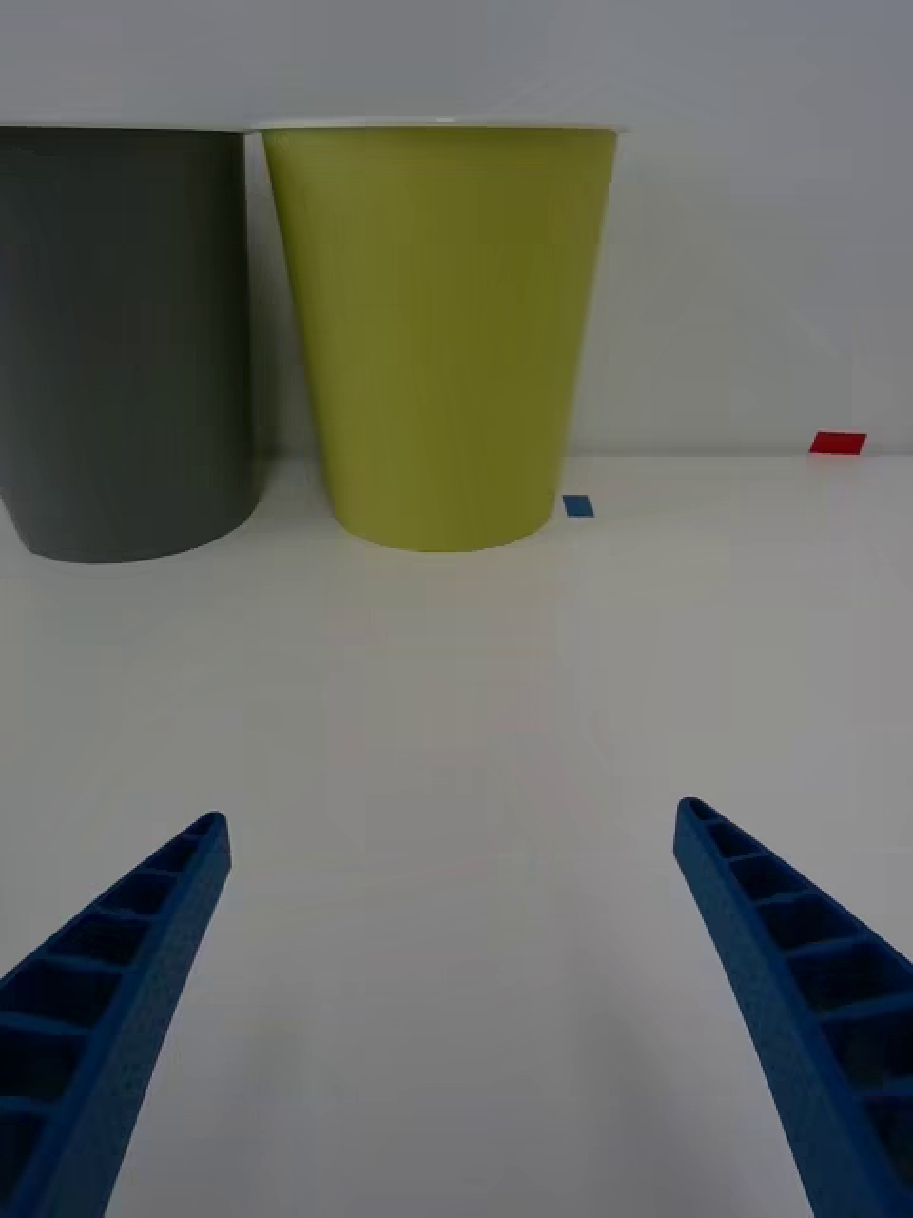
[request] Looking at the light green bin at (447, 333), how wide is it?
[reply] 16.7 cm
[request] Tell me the distance between the gray bin at (116, 345) and the light green bin at (447, 333).
[reply] 17.2 cm
